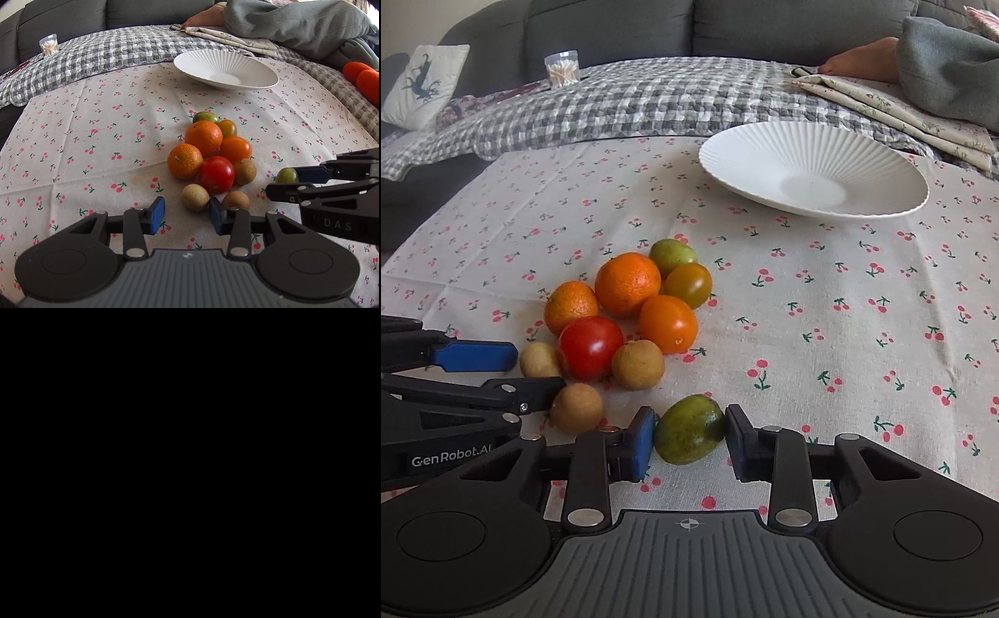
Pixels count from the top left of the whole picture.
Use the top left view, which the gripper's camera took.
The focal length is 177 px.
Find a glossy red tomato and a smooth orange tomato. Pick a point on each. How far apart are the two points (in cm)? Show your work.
Glossy red tomato: at (216, 174), depth ~ 16.4 cm
Smooth orange tomato: at (235, 149), depth ~ 19.2 cm
Offset across the image ~ 3.7 cm
Depth offset = 19.2 - 16.4 = 2.8 cm
Distance = sqrt(offset across the image**2 + depth offset**2) = sqrt(3.7**2 + 2.8**2) = 4.6 cm
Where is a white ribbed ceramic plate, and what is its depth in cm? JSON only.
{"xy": [189, 61], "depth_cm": 34.6}
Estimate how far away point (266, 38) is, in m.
0.486
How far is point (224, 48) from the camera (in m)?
0.432
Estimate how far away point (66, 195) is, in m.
0.169
